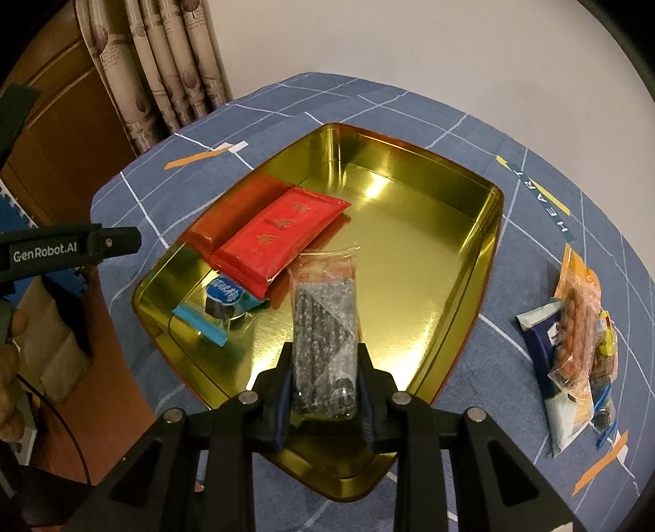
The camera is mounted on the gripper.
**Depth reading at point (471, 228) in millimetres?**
around 196 mm

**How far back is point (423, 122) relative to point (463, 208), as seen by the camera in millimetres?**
around 104 mm

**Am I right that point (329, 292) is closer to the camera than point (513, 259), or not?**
yep

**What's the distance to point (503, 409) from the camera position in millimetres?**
around 123 mm

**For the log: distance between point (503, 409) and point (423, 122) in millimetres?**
around 373 mm

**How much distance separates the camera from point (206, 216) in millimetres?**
around 157 mm

